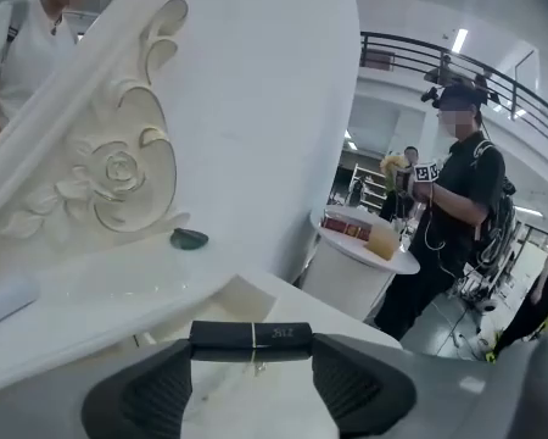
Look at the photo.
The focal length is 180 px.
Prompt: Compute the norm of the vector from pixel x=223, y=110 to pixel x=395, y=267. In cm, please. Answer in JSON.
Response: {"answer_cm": 74.5}

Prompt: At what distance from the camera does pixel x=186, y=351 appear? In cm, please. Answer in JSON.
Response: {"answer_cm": 6.6}

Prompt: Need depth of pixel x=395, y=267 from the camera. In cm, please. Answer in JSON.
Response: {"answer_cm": 64.0}

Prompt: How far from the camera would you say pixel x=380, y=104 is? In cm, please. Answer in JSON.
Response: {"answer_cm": 267.6}

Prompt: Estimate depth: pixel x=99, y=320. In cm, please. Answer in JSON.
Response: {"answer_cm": 9.2}

